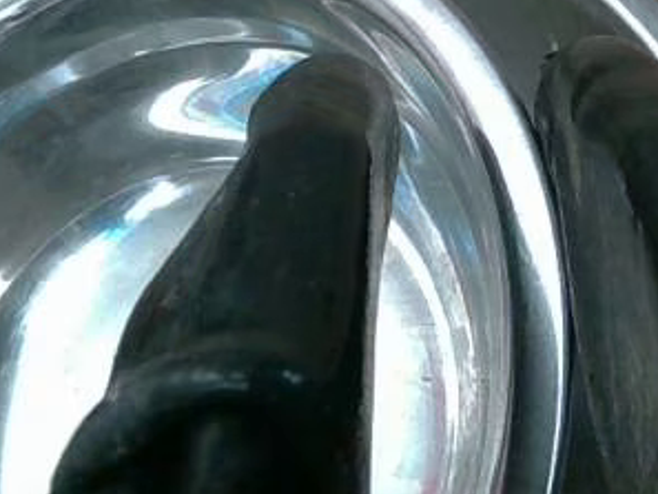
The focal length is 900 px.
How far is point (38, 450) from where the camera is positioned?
168 mm

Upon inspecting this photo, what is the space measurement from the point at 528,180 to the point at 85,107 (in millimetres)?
100

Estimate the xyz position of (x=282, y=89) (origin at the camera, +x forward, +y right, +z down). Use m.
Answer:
(0.087, -0.005, -0.015)

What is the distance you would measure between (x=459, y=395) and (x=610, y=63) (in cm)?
6.1

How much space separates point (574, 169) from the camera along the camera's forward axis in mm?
84

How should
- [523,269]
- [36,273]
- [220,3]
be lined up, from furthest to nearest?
[36,273] > [220,3] > [523,269]

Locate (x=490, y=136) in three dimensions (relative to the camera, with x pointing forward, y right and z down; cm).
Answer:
(9.8, 1.8, -1.2)

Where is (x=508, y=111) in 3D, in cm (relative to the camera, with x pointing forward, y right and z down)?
(9.9, 2.0, -1.5)

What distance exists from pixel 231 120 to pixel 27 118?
38 mm

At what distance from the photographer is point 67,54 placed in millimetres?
161

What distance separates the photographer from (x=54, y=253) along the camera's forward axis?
0.580ft

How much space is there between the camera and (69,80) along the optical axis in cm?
16.5

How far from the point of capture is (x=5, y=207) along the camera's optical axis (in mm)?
174

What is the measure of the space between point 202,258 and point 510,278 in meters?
0.037

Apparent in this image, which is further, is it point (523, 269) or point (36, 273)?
point (36, 273)

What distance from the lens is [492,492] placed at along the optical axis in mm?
86

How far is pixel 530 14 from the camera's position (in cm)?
13.4

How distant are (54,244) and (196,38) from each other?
50mm

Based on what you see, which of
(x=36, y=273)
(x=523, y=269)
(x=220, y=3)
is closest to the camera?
(x=523, y=269)

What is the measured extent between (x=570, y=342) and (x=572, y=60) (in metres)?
0.029

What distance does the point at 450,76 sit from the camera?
0.338 feet
